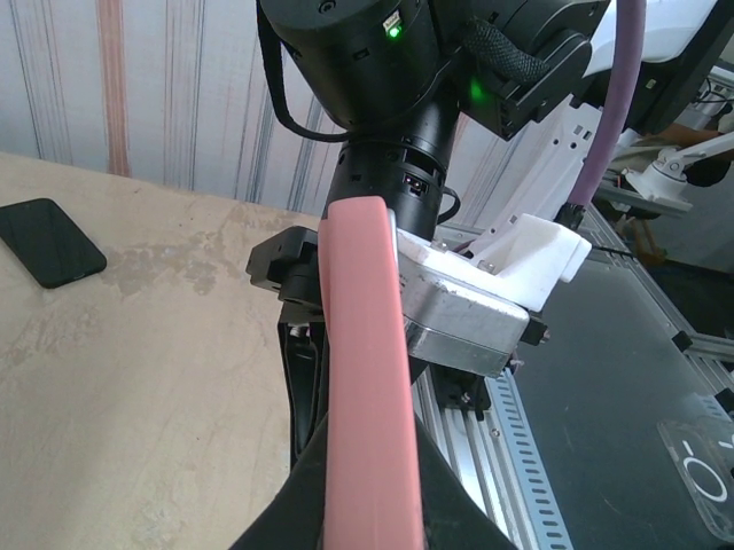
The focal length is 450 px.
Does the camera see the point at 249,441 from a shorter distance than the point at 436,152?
no

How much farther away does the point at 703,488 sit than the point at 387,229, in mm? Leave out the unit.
475

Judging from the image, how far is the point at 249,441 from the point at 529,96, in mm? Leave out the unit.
387

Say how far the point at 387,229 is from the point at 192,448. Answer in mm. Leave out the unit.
408

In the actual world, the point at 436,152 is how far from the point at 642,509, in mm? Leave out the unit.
528

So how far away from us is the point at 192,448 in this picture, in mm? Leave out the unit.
414

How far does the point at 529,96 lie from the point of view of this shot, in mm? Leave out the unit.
195

